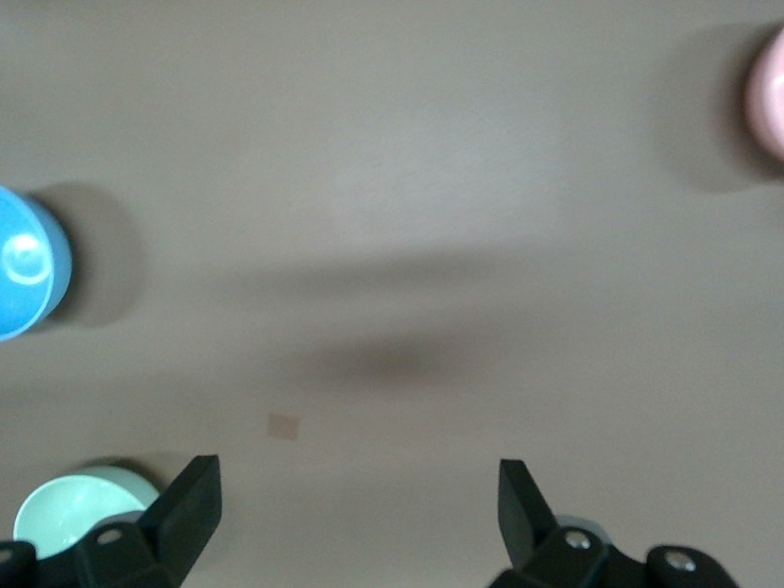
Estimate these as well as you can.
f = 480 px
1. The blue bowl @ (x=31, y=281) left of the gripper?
yes
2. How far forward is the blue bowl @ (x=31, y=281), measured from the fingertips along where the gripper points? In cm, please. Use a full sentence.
Looking down the gripper's axis, the fingertips are behind the blue bowl @ (x=31, y=281) by 27.8 cm.
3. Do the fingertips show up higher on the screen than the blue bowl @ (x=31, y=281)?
No.
